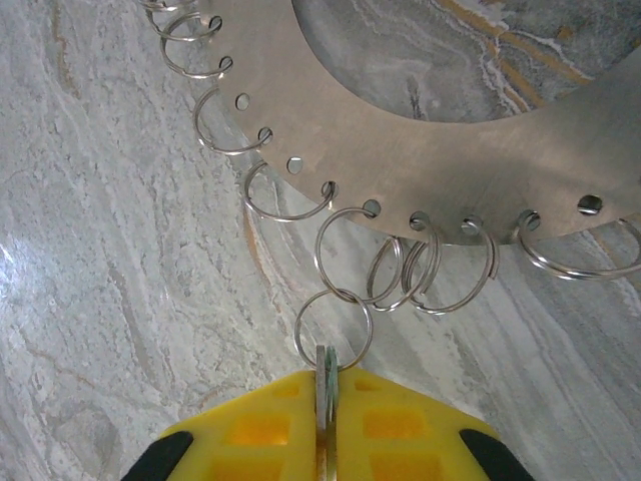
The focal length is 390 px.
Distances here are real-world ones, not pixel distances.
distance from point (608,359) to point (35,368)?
approximately 19.3 cm
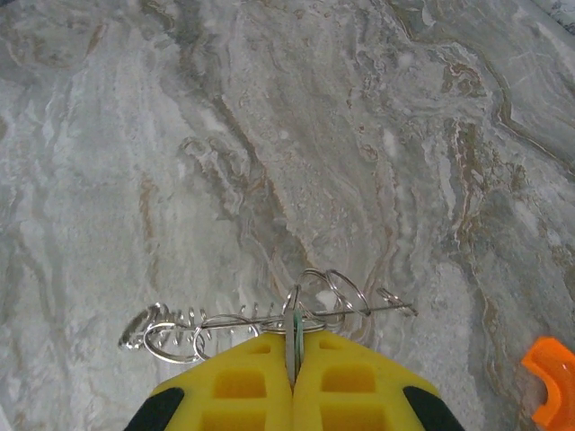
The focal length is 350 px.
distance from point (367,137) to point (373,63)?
approximately 9.8 cm
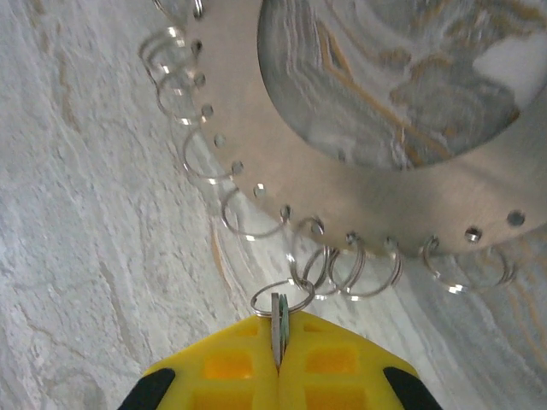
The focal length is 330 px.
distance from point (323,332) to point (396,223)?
approximately 4.5 cm
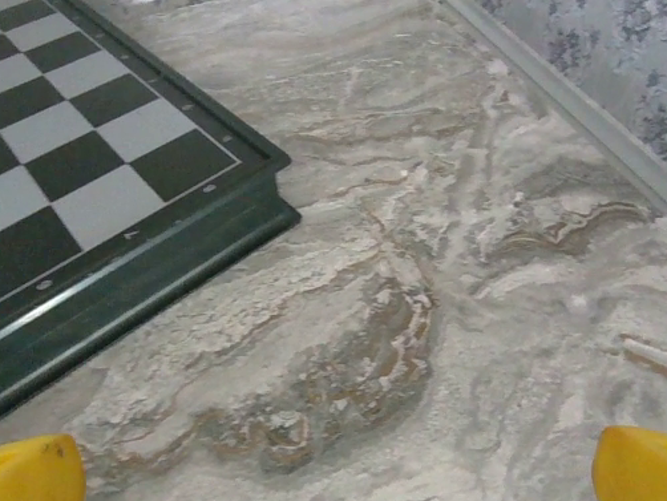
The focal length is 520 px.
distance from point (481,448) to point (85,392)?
approximately 16.4 cm
